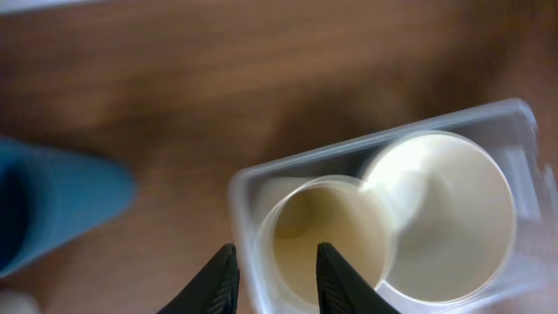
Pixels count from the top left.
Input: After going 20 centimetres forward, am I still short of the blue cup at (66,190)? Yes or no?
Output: no
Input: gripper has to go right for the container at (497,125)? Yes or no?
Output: yes
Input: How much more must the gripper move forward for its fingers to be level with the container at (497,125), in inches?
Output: 8.7 inches
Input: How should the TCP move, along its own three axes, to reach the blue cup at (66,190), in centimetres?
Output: 16.0 centimetres to the left; 4.3 centimetres down; 10.7 centimetres forward
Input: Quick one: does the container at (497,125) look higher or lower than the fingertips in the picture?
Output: higher
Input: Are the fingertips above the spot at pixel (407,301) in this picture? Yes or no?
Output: yes
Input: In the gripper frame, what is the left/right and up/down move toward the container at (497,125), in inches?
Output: 9.4 inches to the right; 1.2 inches down
